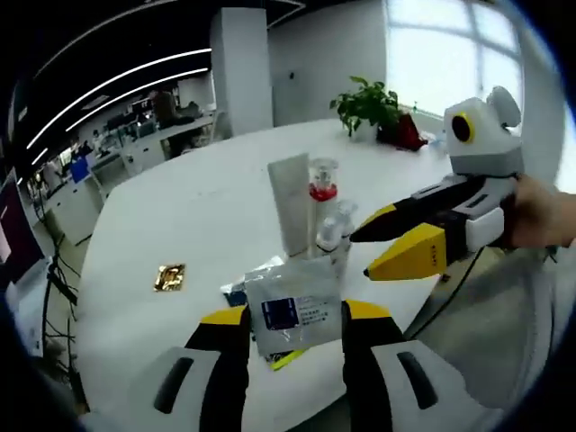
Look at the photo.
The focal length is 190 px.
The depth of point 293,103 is 121.1 in.
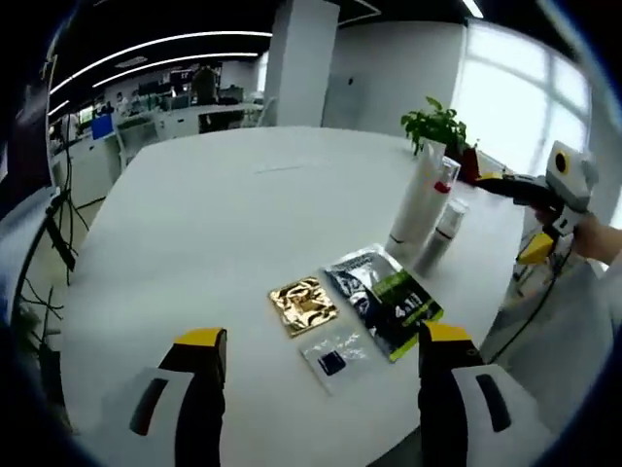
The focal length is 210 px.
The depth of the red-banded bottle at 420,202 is 10.1 in.
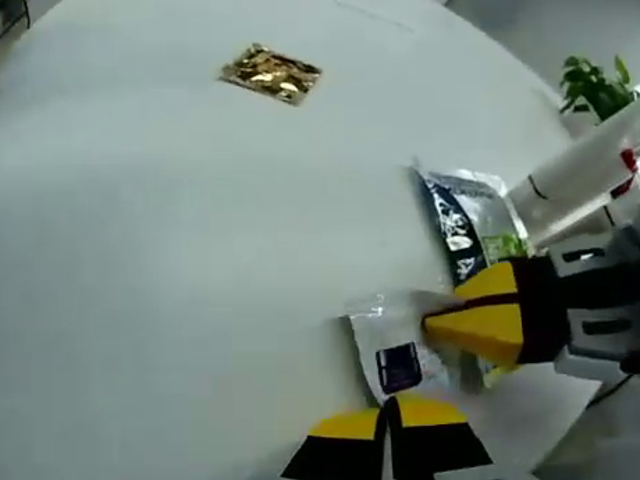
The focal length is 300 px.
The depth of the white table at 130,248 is 4.4 in.
